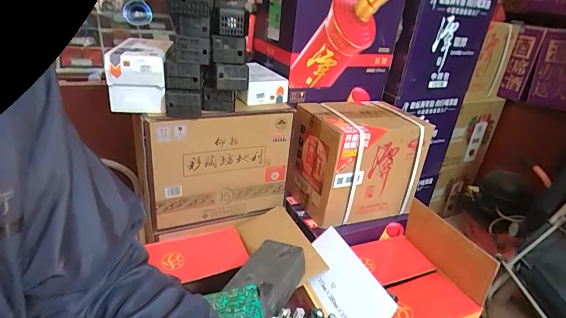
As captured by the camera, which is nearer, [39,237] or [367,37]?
[39,237]

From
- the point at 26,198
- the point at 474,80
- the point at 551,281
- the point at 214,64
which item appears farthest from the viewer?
the point at 474,80

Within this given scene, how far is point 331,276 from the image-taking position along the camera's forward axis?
80.6 centimetres

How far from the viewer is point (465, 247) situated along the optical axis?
0.83m

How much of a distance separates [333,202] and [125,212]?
2.168 feet

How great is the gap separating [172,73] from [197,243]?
18.42 inches

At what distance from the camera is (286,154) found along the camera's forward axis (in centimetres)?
95.7

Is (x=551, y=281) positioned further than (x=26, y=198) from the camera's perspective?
Yes

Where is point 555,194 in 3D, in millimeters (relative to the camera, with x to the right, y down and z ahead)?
(785, 103, 1006)

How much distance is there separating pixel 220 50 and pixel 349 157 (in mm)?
393

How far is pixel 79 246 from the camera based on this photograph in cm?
26.4

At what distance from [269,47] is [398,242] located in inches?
26.48

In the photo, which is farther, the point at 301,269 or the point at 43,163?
the point at 301,269

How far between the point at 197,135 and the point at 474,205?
1.15 metres

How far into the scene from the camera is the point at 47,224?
244mm

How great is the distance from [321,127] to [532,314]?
906 mm

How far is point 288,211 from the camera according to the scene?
3.370ft

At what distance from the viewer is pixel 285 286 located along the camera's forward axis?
2.381ft

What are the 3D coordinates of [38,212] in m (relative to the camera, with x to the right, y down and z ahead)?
(-0.167, 0.037, 0.238)

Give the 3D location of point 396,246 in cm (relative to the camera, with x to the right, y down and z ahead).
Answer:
(32.5, 25.2, 100.4)

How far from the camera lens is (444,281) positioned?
0.90 meters

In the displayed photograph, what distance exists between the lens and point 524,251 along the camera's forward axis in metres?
0.99

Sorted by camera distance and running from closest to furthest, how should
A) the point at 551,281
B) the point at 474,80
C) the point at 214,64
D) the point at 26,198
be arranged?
the point at 26,198, the point at 214,64, the point at 551,281, the point at 474,80
